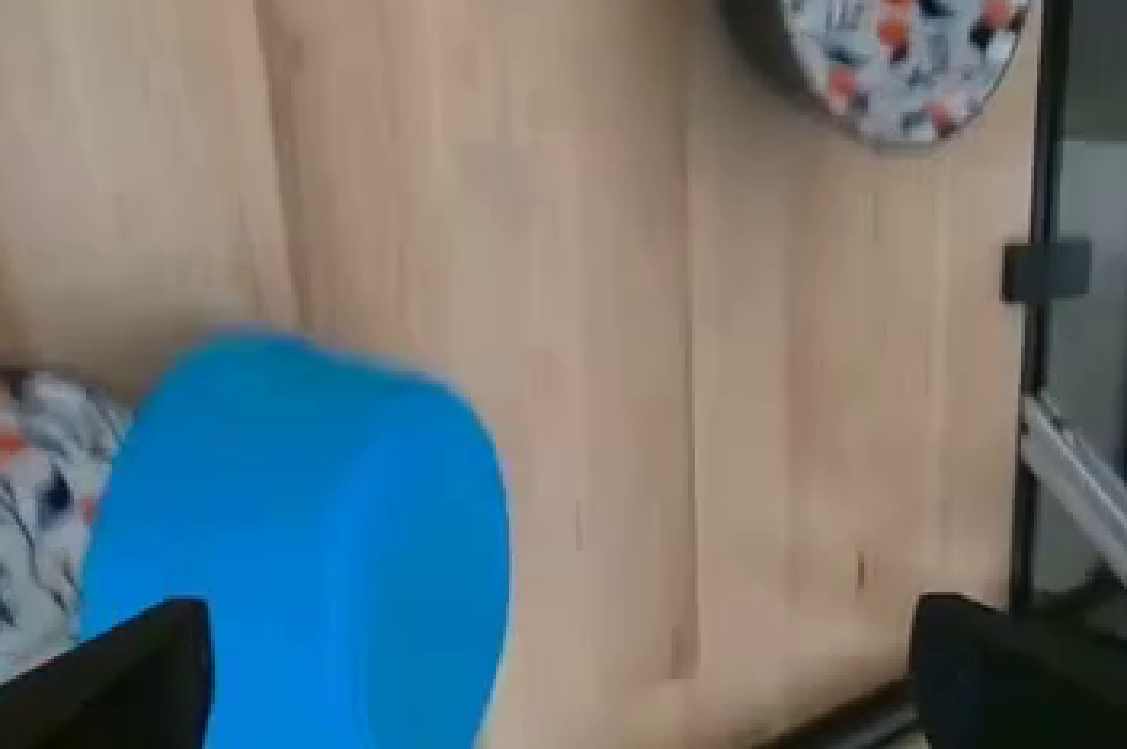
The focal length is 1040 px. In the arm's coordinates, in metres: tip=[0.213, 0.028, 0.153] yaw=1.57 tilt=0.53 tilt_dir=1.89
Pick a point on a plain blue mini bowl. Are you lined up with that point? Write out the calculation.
Plain blue mini bowl: pixel (302, 504)
Spot straight below the gripper: (302, 502)
Gap right in the image: about 0.000 m
Gap up in the image: about 0.000 m
Image right, in the arm's axes = (cos(yaw), sin(yaw)) = (cos(1.57), sin(1.57)) = (0.001, 1.000)
Image up, in the arm's axes = (-sin(yaw), cos(yaw)) = (-1.000, 0.001)
Move = gap right * image right + gap up * image up = 0.000 * (0.001, 1.000) + 0.000 * (-1.000, 0.001) = (0.000, 0.000) m
Target = tip + move = (0.213, 0.028) + (0.000, 0.000) = (0.213, 0.028) m
Distance to move = sqrt(0.000^2 + 0.000^2) = 0.000 m
Lined up (within 0.02 m)? 0.000 < 0.02, so yes
